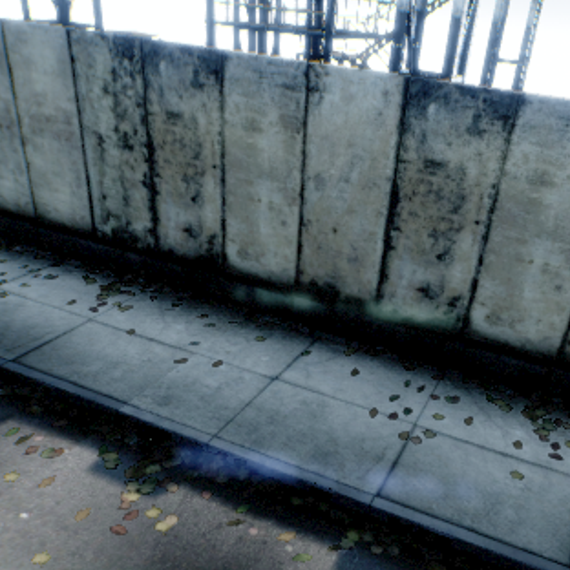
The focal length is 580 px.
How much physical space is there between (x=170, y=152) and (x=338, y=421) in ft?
15.1

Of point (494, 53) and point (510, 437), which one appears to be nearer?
point (510, 437)

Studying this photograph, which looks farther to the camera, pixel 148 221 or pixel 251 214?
pixel 148 221

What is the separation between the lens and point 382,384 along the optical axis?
7.32 m

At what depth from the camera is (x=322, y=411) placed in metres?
6.72

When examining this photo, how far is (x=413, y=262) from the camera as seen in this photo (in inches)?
298

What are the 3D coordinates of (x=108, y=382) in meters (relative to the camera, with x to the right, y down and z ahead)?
(-2.08, 1.22, 7.10)

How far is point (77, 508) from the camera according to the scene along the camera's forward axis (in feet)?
17.9

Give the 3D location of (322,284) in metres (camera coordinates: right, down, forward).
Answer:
(0.55, 0.04, 8.32)

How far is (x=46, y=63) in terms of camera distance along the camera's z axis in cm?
935

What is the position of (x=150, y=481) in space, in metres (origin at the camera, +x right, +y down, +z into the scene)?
(-1.35, 2.02, 5.83)

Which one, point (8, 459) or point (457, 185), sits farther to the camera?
point (457, 185)

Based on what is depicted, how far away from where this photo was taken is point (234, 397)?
22.7ft

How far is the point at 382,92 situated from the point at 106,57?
4.00 meters

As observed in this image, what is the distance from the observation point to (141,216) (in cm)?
948

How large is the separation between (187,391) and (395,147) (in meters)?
3.83

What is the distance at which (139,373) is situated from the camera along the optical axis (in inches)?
288

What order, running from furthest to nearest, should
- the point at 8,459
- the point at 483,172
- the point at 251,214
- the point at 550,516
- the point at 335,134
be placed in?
1. the point at 251,214
2. the point at 335,134
3. the point at 483,172
4. the point at 8,459
5. the point at 550,516

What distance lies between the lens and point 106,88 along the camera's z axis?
899 cm

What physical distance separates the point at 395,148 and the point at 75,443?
4.96 m

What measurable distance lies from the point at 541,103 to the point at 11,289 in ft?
25.2

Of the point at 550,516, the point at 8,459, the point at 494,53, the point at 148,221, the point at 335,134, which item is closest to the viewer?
the point at 550,516

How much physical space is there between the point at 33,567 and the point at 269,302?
4899mm
